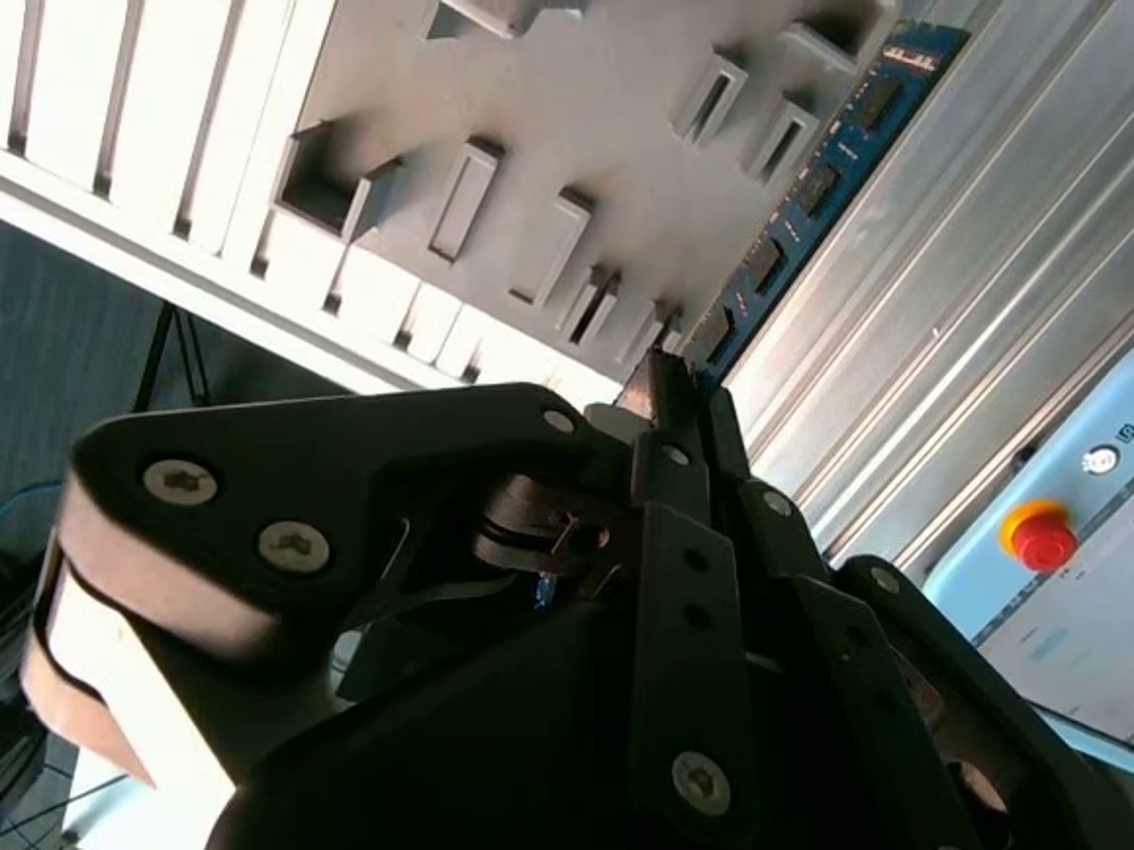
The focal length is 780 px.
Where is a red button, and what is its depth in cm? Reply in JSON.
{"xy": [1046, 543], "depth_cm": 39.5}
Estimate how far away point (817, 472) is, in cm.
44.4
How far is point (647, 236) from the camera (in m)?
0.37
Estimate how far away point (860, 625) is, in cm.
10.0
